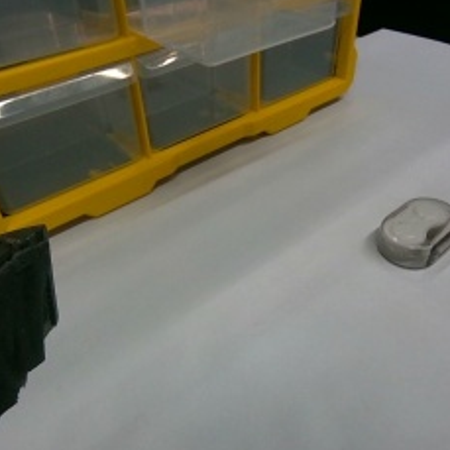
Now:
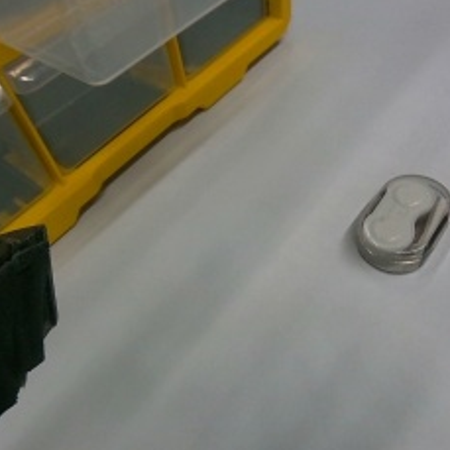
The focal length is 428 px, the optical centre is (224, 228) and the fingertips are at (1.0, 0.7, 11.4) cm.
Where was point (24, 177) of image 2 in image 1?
[119, 149]
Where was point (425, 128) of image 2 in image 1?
out of view
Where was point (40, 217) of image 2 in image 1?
[124, 178]
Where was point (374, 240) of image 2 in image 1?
[391, 236]
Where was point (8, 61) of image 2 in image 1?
[142, 52]
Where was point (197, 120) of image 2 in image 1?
[261, 141]
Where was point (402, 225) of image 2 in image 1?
[416, 230]
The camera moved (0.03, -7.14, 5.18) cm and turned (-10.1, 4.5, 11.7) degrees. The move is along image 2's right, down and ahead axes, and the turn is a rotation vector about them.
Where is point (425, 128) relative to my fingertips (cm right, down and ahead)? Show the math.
In image 1: out of view, so can't triangulate
Depth ≈ 30.6 cm
Right of the camera = (x - centre x) * depth / focal length = (425 - 224) * 30.6 / 428 = 14.4 cm
Down from the camera = (y - centre y) * depth / focal length = (128 - 228) * 30.6 / 428 = -7.1 cm
From the fingertips = (right, down, depth) - fingertips = (14.4, -7.1, 30.6) - (1.0, 0.7, 11.4) = (13.4, -7.8, 19.2) cm
Would closing now pinch that exact spot? no
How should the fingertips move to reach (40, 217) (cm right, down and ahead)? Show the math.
In image 1: (124, 178)
Lens distortion: small
Corrected for the turn = (124, 178) rotated by (10.1, -4.5, -11.7) degrees = (67, 124)
Parallax in y = 124 - 217 = -93 px
Pixels from centre = 124 - 228 = -104 px
Depth = (focal length * move down - pixels from centre * move ahead) / parallax = (428 * (-7.14) - (-104) * 5.18) / (-93) = (-3055.92 - (-538.72)) / (-93) = -2517.2 / (-93) = 27.1 cm
Right of the camera = (x - centre x) * depth / focal length = (40 - 224) * 27.1 / 428 = -11.7 cm
Down from the camera = (y - centre y) * depth / focal length = (217 - 228) * 27.1 / 428 = -0.7 cm
From the fingertips = (right, down, depth) - fingertips = (-11.7, -0.7, 27.1) - (1.0, 0.7, 11.4) = (-12.7, -1.4, 15.7) cm
Would closing now pinch that exact spot? no
